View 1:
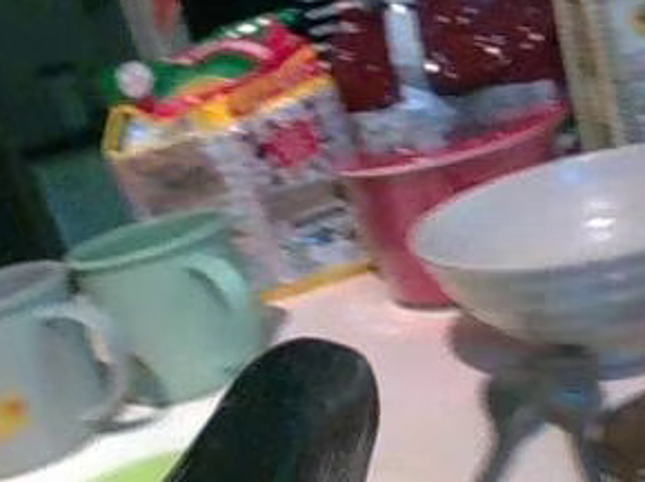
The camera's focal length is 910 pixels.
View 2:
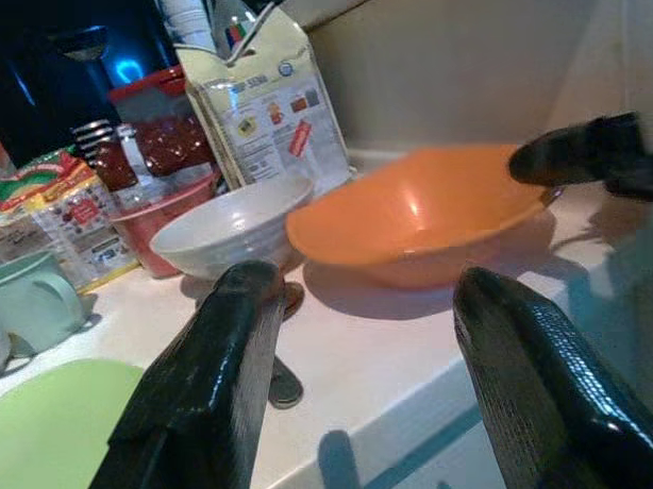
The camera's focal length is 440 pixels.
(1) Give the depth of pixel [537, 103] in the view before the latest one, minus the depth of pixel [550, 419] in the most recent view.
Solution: 18.1 in.
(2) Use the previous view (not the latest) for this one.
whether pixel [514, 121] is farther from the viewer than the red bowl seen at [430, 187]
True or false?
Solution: True.
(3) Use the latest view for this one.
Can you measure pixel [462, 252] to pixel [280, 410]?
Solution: 5.1 in.
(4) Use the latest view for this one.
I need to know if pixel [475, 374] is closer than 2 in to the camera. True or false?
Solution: False.
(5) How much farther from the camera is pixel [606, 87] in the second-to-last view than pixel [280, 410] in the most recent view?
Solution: 8.7 in.
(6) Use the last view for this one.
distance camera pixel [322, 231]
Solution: 13.2 in.
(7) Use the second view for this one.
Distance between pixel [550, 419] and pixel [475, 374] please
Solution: 1.4 in.
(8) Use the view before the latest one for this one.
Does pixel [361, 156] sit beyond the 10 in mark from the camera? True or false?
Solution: True.
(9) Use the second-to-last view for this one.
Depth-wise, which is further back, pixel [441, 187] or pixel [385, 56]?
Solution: Pixel [385, 56].
